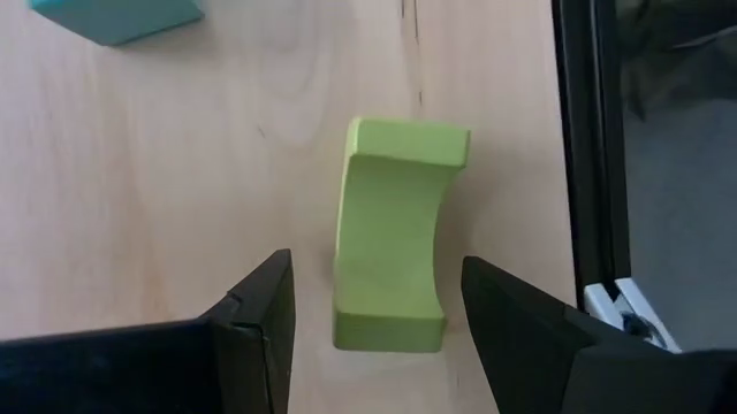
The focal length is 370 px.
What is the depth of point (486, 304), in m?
0.091
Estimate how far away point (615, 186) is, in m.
0.125
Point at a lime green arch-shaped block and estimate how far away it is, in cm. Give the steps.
Pixel: (392, 253)
Opposite edges: (384, 351), (409, 121)
Size in the image = sqrt((409 - 384)**2 + (351 - 121)**2) = 231 px
True size ~ 5.9 cm
Depth = focal length * true size / size in the image = 370 * 5.9 / 231 = 9.5 cm
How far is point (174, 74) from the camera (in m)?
0.105
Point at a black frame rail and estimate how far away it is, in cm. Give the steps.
Pixel: (587, 150)
Opposite edges: (565, 155), (623, 150)
Size in the image = sqrt((623 - 565)**2 + (155 - 150)**2) = 58 px
True size ~ 2.0 cm
Depth = focal length * true size / size in the image = 370 * 2.0 / 58 = 12.8 cm
